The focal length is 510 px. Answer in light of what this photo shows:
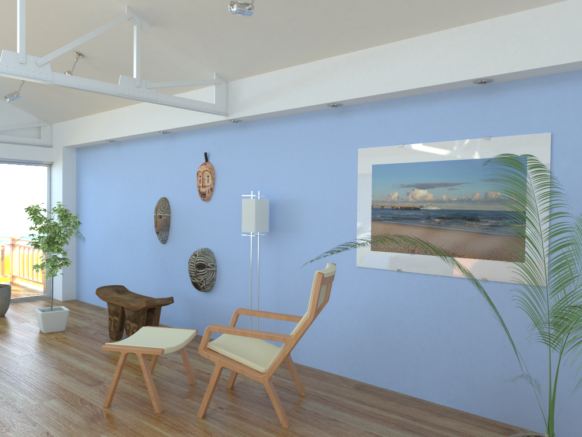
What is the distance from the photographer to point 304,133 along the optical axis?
4.46m

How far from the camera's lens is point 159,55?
4.69 meters

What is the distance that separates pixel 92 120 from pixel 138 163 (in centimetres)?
102

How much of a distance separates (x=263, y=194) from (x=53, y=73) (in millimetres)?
2015

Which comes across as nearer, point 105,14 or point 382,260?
point 382,260

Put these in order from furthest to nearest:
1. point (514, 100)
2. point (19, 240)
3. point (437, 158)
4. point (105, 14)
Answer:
point (19, 240), point (105, 14), point (437, 158), point (514, 100)

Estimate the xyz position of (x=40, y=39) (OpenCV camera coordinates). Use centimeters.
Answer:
(-245, -175, 500)

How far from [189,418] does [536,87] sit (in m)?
3.03

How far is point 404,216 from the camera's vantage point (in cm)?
379

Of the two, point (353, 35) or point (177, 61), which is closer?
point (353, 35)

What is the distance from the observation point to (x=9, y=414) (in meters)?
3.35

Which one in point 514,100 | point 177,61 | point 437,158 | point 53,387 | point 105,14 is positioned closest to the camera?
point 514,100

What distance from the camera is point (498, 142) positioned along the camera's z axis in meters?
3.32

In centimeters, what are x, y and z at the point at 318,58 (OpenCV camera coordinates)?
(22, -127, 406)

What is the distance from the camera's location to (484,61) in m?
3.18

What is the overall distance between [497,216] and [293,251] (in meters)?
1.83

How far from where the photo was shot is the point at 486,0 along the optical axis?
9.93 feet

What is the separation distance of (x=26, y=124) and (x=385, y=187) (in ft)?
18.8

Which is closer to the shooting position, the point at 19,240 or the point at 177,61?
the point at 177,61

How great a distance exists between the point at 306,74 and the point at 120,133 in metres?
2.97

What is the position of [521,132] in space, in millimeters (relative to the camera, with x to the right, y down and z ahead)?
(1451, -543, 3234)

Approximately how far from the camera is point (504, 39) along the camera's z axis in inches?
122

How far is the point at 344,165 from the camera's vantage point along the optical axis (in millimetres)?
4170
